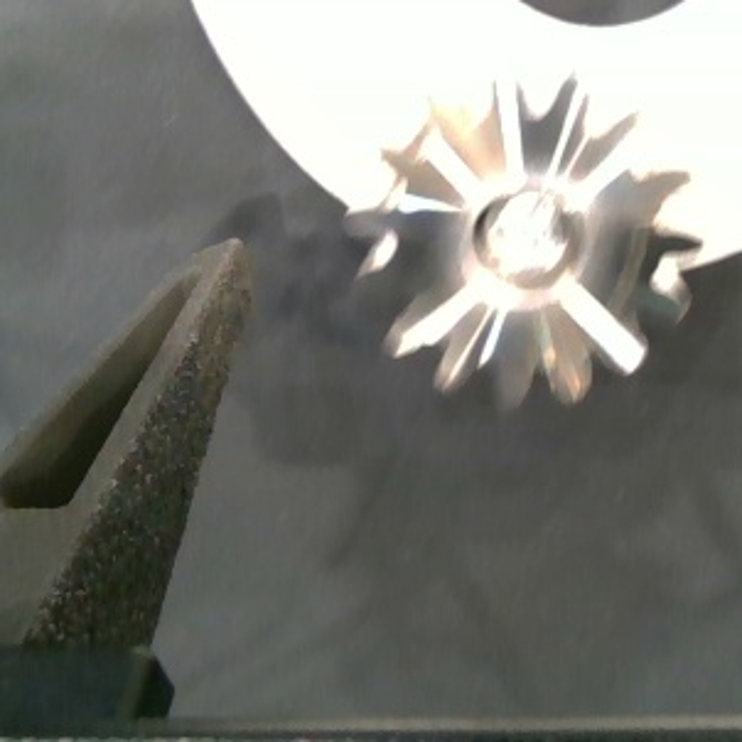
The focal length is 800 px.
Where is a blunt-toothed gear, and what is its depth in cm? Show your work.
Pixel: (517, 210)
Edges: (491, 106), (573, 402)
Apparent size = sqrt((573 - 491)^2 + (402 - 106)^2) = 307 px
Physical size ≈ 4.2 cm
Distance from the camera = focal length * physical size / apparent size = 800 * 4.2 / 307 = 10.9 cm
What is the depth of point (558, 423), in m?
0.17
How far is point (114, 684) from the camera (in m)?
0.06
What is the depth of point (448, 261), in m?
0.11
